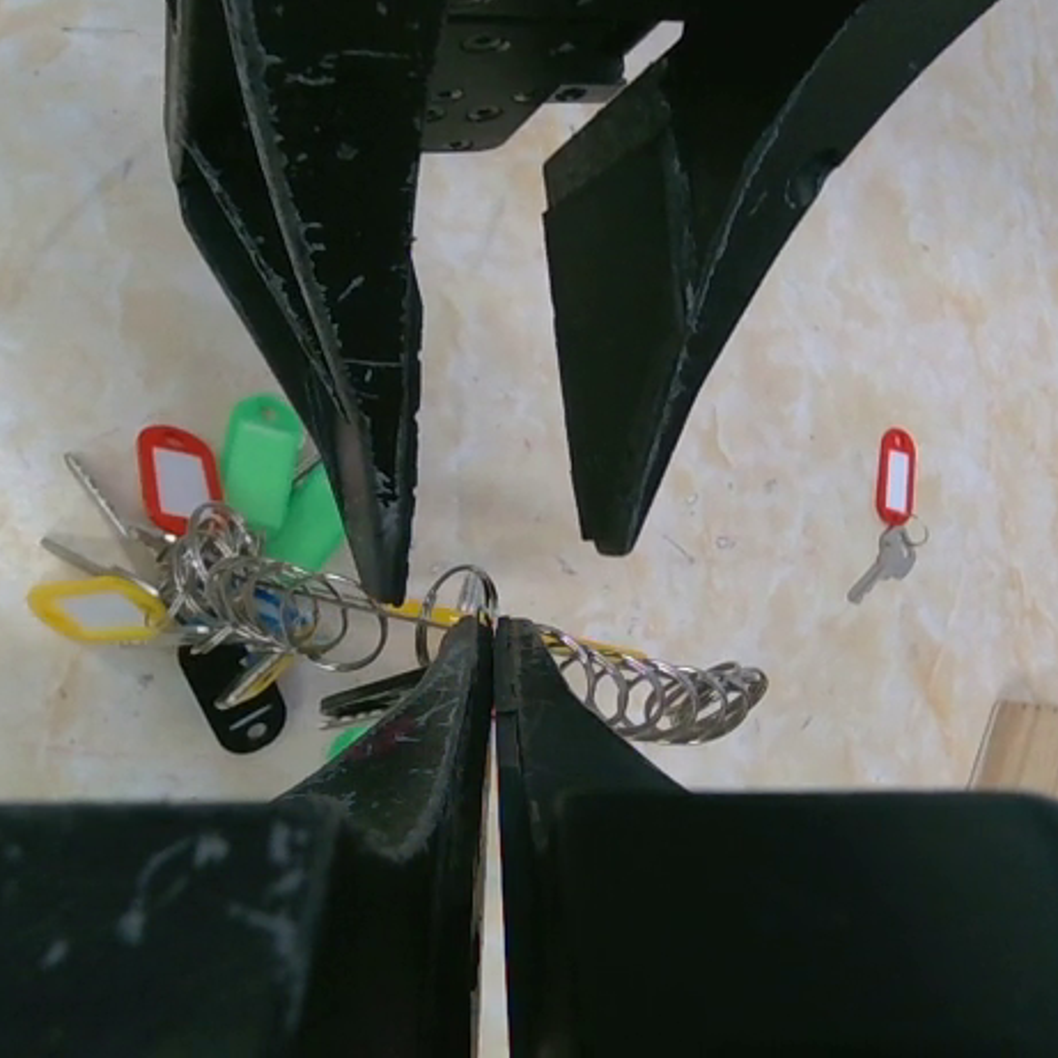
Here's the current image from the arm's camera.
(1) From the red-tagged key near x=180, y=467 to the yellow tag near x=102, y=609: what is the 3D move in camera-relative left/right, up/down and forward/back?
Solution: left by 1.7 centimeters / down by 4.1 centimeters / back by 1.3 centimeters
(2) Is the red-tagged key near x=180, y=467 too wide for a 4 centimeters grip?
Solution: nope
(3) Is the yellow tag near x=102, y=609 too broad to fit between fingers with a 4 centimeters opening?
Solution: nope
